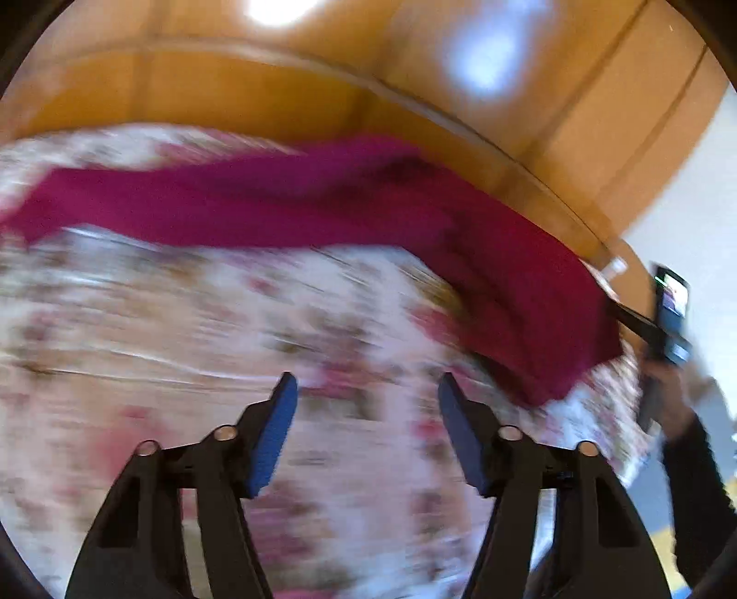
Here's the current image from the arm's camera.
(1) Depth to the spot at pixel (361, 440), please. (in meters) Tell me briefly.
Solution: The spot at pixel (361, 440) is at a depth of 0.179 meters.
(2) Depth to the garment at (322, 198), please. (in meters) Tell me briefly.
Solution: The garment at (322, 198) is at a depth of 0.275 meters.
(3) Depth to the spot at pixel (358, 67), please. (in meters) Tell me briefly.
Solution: The spot at pixel (358, 67) is at a depth of 0.323 meters.
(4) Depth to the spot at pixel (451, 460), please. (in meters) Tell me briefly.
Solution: The spot at pixel (451, 460) is at a depth of 0.198 meters.
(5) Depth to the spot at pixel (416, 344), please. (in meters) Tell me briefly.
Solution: The spot at pixel (416, 344) is at a depth of 0.252 meters.
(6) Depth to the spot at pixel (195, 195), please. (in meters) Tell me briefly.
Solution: The spot at pixel (195, 195) is at a depth of 0.198 meters.
